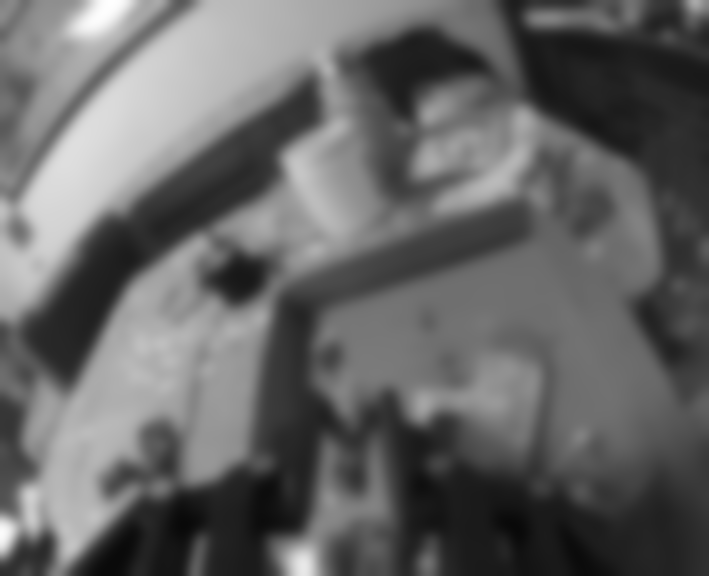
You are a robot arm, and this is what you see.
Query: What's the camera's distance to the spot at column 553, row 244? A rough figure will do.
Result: 191mm.
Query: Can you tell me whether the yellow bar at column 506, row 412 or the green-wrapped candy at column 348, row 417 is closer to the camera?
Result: The green-wrapped candy.
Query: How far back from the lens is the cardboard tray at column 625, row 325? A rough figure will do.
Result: 122mm.
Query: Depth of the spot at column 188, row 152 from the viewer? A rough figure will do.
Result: 1452mm.
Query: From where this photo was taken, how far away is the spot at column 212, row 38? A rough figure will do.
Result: 1122mm.
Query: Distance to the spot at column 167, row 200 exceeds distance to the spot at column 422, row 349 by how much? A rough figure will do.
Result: 1162mm.
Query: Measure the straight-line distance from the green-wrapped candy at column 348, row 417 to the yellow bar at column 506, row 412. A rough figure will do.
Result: 85mm.
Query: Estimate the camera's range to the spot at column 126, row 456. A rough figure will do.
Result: 264mm.
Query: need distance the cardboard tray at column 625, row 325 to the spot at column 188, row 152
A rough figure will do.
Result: 1793mm.
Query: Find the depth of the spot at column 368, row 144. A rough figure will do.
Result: 376mm.
